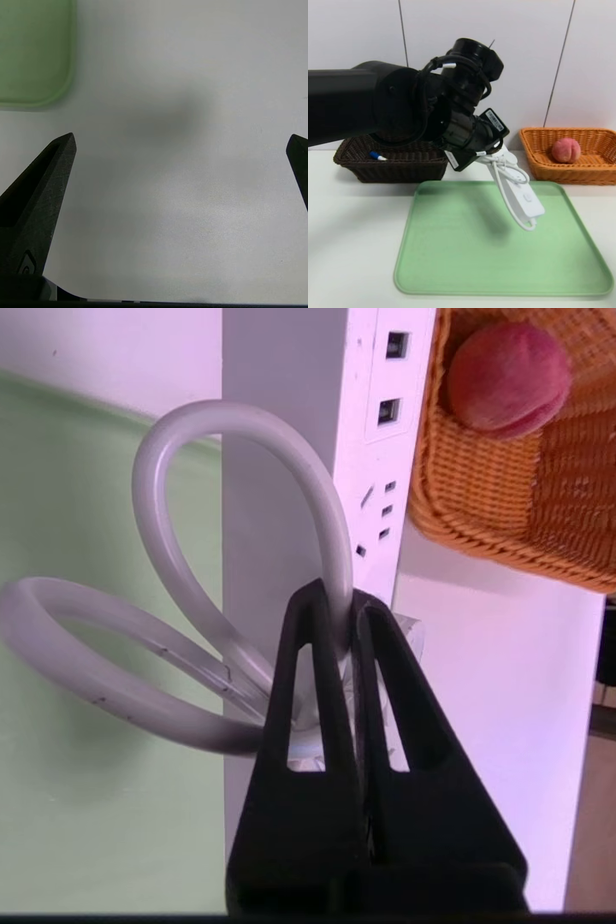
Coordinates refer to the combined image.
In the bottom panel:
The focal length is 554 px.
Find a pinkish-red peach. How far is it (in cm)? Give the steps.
Position in the image: (508, 378)
Edges: (455, 353), (562, 407)
Size in the image = sqrt((562 - 455)**2 + (407 - 353)**2) = 120 px
Actual size ~ 7.8 cm
Distance from the camera = focal length * actual size / size in the image = 554 * 7.8 / 120 = 36.0 cm
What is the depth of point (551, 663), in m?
0.58
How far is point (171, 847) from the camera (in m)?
0.29
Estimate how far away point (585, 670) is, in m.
0.64
